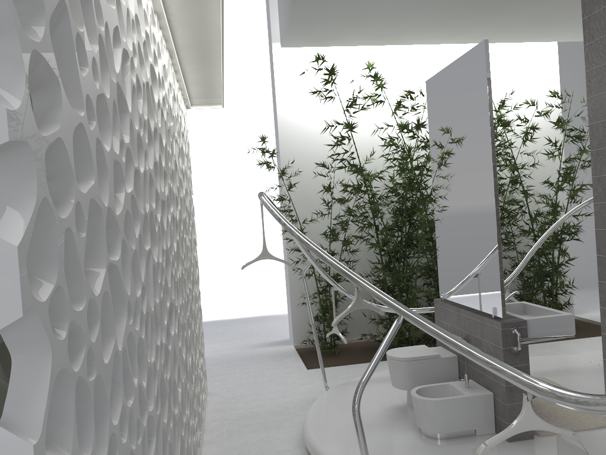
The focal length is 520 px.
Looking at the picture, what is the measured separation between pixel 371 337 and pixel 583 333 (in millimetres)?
2972

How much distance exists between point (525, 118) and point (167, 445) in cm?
689

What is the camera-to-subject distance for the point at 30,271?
936 mm

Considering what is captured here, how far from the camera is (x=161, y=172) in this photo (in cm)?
286

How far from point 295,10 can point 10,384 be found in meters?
5.29

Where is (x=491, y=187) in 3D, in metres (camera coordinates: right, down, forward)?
(1.35, -0.29, 3.76)

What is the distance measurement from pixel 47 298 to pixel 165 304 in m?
1.71

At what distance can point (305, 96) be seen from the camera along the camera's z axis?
25.0 ft

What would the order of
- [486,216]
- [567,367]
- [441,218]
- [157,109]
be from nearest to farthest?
[157,109] → [486,216] → [441,218] → [567,367]

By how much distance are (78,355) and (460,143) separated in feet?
12.0

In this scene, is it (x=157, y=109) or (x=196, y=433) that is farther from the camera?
(x=196, y=433)

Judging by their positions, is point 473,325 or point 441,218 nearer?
point 473,325

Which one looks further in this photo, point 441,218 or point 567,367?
point 567,367

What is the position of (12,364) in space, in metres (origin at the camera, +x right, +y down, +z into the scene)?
(-0.47, 0.22, 0.85)

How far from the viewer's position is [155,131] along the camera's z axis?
2726mm

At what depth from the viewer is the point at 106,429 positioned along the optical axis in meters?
1.25

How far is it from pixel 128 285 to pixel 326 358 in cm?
563

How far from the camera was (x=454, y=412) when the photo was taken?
3.82 m

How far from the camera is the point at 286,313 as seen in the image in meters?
10.3

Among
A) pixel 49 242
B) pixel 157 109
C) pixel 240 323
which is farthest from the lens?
pixel 240 323

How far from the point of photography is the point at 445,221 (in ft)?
15.0

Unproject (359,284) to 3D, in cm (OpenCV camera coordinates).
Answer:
(33, 33, 306)

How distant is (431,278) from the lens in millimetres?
7258
